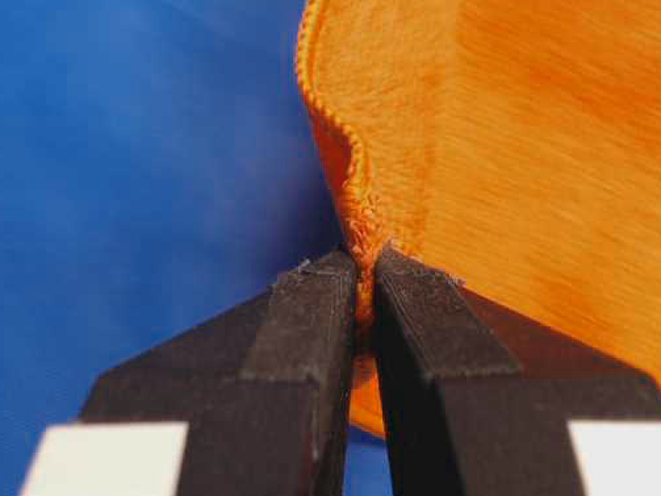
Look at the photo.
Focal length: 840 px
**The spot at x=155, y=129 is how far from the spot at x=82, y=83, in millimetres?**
28

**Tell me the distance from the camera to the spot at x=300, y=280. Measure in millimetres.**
121

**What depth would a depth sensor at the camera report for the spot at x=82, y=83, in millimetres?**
239

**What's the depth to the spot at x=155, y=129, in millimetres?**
232

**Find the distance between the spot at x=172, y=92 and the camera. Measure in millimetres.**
237

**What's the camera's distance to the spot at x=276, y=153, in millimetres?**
228

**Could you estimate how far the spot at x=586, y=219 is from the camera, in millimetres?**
203

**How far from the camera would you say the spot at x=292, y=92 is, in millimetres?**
235

